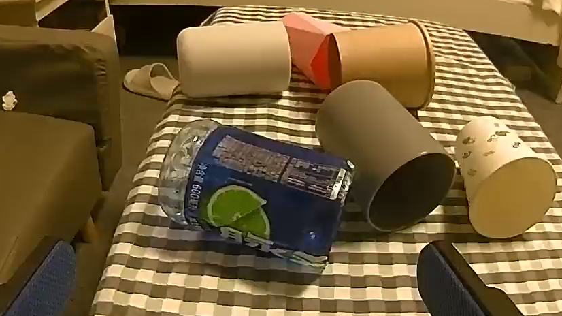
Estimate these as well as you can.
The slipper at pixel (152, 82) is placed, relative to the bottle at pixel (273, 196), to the left in this shot.
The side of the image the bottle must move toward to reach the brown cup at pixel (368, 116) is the right.
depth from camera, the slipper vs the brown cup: farther
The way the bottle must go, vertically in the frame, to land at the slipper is up.
